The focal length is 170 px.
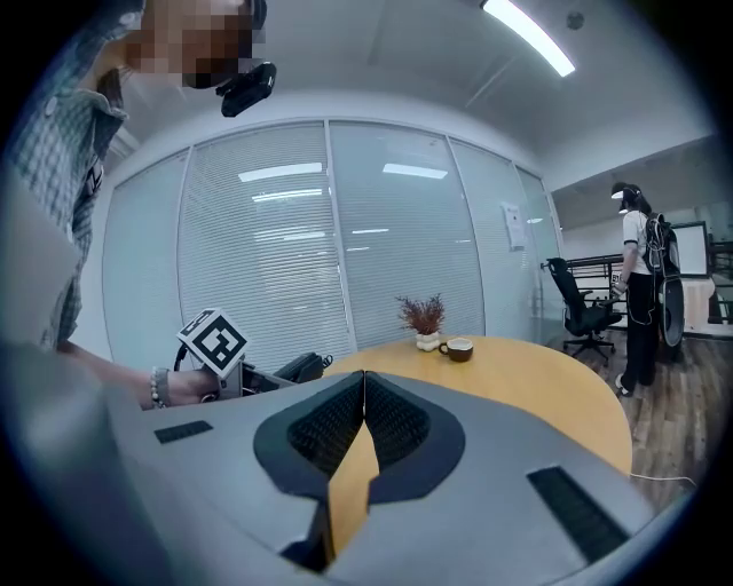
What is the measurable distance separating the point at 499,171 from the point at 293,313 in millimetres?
2322

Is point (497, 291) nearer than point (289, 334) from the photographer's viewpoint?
No

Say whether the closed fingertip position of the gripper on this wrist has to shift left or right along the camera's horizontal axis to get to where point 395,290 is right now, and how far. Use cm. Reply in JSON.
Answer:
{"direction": "right", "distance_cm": 18.2}

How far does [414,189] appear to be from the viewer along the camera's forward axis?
1099mm

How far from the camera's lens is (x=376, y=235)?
3.404 feet

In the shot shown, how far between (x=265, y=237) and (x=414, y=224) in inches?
36.84

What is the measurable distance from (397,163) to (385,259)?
0.742m

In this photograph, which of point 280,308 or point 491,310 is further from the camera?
point 491,310

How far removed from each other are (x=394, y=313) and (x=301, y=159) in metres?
1.172

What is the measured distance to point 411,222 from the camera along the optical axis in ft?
3.579

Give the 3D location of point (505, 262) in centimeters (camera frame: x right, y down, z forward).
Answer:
(124.1, -25.6, 130.2)

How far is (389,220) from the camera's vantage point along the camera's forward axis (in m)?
1.057

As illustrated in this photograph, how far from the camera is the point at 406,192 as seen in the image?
3.559 feet

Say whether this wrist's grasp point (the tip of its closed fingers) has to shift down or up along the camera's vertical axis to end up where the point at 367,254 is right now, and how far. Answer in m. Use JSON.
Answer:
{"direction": "up", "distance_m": 0.273}

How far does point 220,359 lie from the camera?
165mm

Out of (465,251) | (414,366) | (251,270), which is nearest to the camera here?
(414,366)

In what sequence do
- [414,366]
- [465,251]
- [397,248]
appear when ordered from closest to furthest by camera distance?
[414,366], [397,248], [465,251]

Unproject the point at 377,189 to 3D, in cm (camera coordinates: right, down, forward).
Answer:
(6.4, -67.0, 104.0)

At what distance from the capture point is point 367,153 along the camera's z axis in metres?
1.026

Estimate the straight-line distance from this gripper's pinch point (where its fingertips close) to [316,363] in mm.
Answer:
238

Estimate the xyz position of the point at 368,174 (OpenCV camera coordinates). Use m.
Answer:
(0.004, -0.780, 1.027)

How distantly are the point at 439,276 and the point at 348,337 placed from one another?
0.723 metres

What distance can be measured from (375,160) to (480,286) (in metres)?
1.227

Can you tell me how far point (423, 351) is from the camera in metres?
0.743

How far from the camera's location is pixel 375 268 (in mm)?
1035

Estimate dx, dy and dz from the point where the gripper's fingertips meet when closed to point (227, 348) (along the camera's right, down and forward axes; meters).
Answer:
(-0.169, 0.019, 0.070)

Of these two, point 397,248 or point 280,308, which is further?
point 397,248
